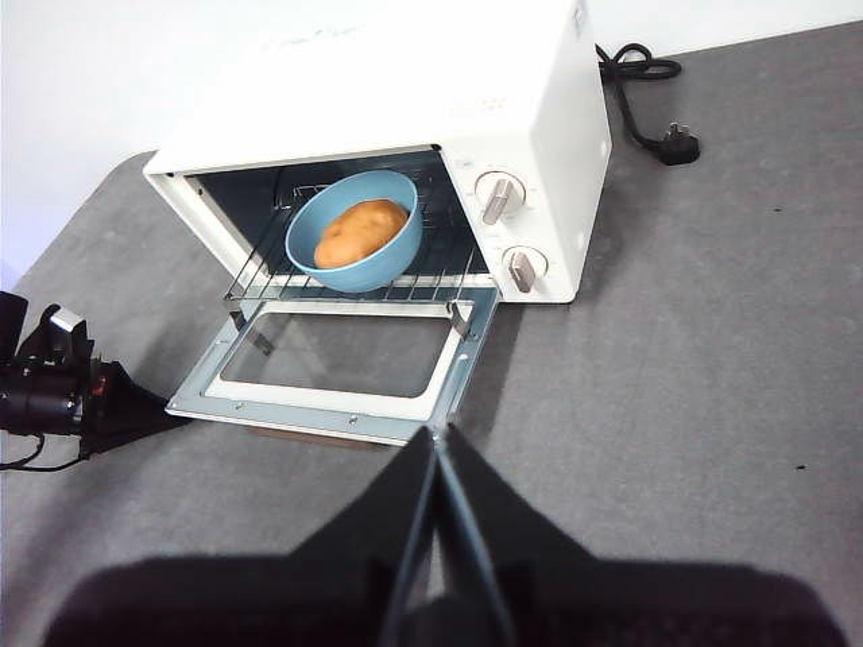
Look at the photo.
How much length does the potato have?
8 cm

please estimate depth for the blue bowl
48 cm

